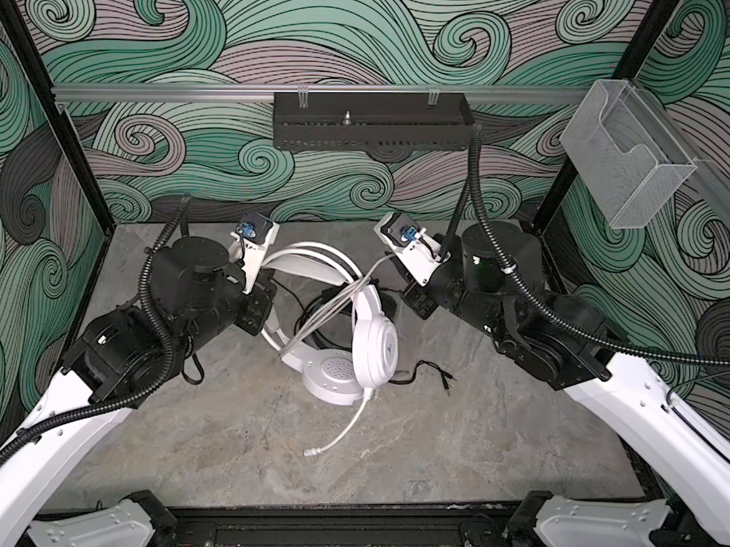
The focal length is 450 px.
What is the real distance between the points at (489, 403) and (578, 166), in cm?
54.0
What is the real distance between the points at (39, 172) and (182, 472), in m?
0.688
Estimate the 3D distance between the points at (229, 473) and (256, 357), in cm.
23.9
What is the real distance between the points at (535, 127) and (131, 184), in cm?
101.6
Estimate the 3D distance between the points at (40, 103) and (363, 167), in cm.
74.8
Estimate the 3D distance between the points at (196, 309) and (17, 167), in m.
0.689
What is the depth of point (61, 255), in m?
1.062
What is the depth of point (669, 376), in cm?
85.3
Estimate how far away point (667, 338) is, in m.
0.858
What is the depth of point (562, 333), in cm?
42.1
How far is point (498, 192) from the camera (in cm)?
123.3
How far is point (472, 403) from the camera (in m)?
0.918
